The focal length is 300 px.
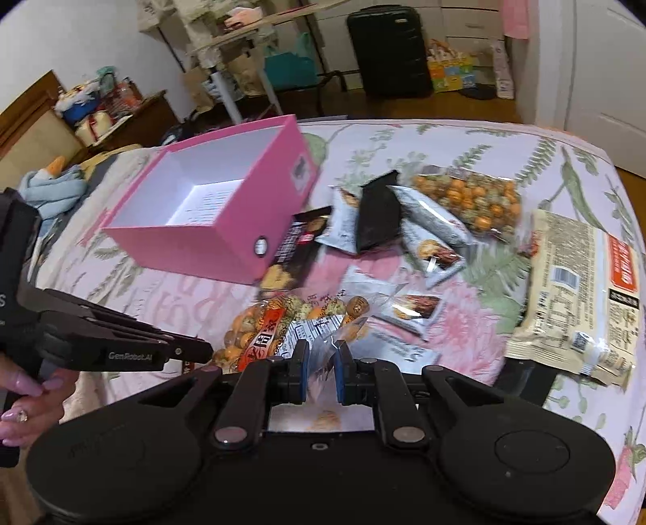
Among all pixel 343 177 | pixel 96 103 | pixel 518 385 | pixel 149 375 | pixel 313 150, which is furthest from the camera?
pixel 96 103

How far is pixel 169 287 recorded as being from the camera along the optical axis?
411mm

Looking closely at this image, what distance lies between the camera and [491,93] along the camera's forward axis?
1.214 metres

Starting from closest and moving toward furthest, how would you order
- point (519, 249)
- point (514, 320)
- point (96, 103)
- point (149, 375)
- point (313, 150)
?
point (514, 320) → point (519, 249) → point (149, 375) → point (313, 150) → point (96, 103)

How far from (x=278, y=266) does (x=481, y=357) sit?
23.3 centimetres

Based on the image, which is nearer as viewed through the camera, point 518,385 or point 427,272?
point 518,385

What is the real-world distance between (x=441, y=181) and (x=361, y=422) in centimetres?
27.8

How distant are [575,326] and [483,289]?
10.5 centimetres

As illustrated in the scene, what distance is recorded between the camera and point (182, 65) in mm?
1511

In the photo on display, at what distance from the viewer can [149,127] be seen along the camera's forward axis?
1.183 meters

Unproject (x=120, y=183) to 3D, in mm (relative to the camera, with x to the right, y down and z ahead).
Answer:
(-640, -317, 783)

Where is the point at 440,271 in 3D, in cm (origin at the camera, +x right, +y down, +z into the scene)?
(11.8, -0.9, 27.7)

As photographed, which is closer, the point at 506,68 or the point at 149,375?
the point at 149,375

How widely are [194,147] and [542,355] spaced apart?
0.565 m

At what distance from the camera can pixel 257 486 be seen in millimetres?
44

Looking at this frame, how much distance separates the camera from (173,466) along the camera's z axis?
0.144 ft

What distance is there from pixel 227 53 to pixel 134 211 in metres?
1.406

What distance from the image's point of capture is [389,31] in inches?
41.33

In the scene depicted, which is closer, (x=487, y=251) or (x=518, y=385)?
(x=518, y=385)

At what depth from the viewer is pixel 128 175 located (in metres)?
0.792

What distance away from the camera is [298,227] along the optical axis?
0.364 m

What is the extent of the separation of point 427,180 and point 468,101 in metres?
1.387

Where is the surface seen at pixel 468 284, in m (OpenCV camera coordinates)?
(0.149, 0.003, 0.275)
